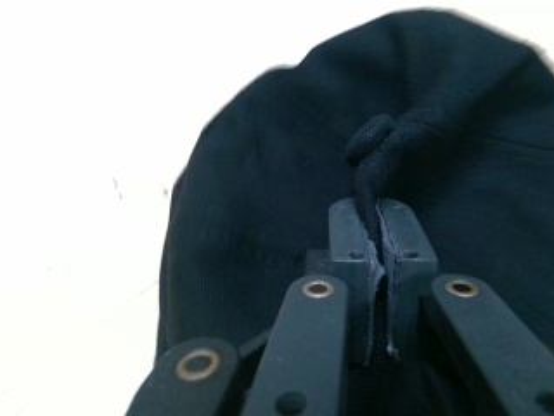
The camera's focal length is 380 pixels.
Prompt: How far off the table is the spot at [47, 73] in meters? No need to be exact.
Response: around 0.00 metres

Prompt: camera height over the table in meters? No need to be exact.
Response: around 0.17 metres

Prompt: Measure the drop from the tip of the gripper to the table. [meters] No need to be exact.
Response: around 0.07 metres

